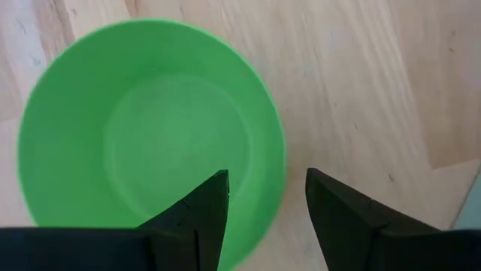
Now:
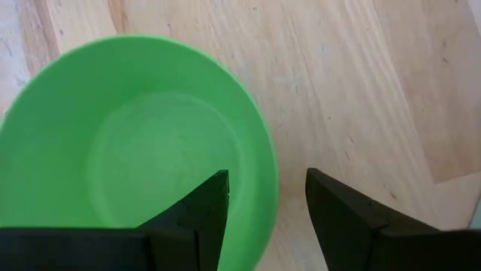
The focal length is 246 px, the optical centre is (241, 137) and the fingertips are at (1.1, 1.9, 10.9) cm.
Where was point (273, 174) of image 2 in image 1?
[282, 161]
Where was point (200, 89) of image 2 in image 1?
[212, 72]
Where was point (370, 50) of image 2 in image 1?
[379, 38]
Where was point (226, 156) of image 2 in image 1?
[236, 142]
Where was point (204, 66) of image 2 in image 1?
[216, 50]
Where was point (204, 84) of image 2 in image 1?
[216, 68]
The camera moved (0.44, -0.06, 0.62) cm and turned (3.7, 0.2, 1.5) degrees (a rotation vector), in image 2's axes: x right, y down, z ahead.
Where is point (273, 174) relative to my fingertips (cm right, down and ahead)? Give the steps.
Match in image 1: (282, 161)
Lens distortion: small
Corrected for the turn = (282, 161) rotated by (-3.7, -0.2, -1.5) degrees = (282, 176)
Disparity in x = 282 - 273 = 9 px, too small to triangulate
Depth ≈ 11.4 cm
Right of the camera = (x - centre x) * depth / focal length = (273 - 241) * 11.4 / 246 = 1.5 cm
Down from the camera = (y - centre y) * depth / focal length = (174 - 137) * 11.4 / 246 = 1.7 cm
Offset = (right, down, depth) - fingertips = (1.5, 1.7, 11.4) - (1.1, 1.9, 10.9) = (0.4, -0.2, 0.5) cm
Between the fingers? maybe
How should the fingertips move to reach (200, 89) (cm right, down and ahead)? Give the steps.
Match in image 1: (212, 72)
Lens distortion: small
Corrected for the turn = (212, 72) rotated by (-3.7, -0.2, -1.5) degrees = (210, 89)
Disparity in x = 210 - 200 = 10 px
Pixels from centre = 210 - 241 = -31 px
Depth = (focal length * move right - pixels from centre * move ahead) / disparity = (246 * 0.44 - (-31) * 0.62) / 10 = (108.24 - (-19.22)) / 10 = 127.46 / 10 = 12.7 cm
Right of the camera = (x - centre x) * depth / focal length = (200 - 241) * 12.7 / 246 = -2.1 cm
Down from the camera = (y - centre y) * depth / focal length = (89 - 137) * 12.7 / 246 = -2.5 cm
Offset = (right, down, depth) - fingertips = (-2.1, -2.5, 12.7) - (1.1, 1.9, 10.9) = (-3.2, -4.4, 1.8) cm
Between the fingers? no
